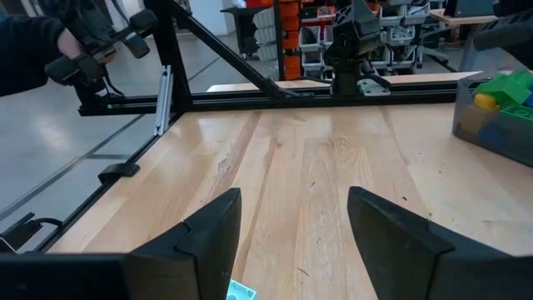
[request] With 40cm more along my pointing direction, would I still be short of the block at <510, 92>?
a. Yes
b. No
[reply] b.
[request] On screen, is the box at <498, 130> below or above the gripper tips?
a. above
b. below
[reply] a.
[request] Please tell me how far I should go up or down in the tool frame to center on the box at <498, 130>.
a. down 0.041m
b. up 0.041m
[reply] a.
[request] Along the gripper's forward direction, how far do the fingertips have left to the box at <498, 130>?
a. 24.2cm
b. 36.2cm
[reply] a.
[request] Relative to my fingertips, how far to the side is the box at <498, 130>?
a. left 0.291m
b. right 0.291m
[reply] b.
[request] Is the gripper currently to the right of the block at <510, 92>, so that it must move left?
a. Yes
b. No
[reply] b.
